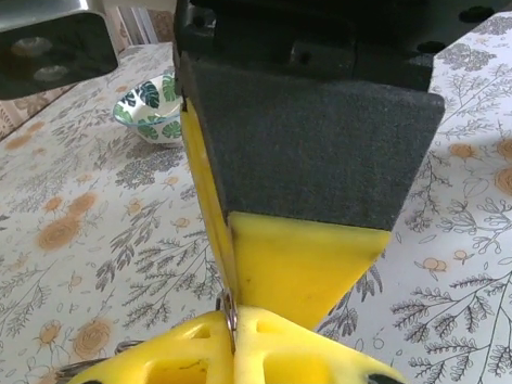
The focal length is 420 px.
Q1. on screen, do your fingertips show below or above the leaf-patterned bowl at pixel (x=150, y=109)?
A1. below

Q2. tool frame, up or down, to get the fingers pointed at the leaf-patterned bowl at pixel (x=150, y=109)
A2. down

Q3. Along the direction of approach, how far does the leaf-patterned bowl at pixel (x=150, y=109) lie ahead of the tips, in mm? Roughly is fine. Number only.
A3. 428

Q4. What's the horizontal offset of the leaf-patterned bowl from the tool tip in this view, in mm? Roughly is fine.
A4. left 97

